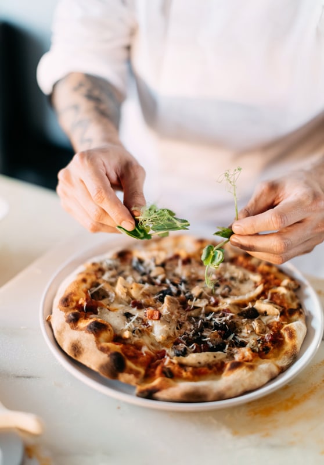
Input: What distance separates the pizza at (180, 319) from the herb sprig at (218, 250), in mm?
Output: approx. 91 mm
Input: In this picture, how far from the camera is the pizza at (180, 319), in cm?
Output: approx. 87.6 cm
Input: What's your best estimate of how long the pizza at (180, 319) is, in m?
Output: approx. 0.289 m
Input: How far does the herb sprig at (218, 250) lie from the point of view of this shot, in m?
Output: approx. 0.874 m
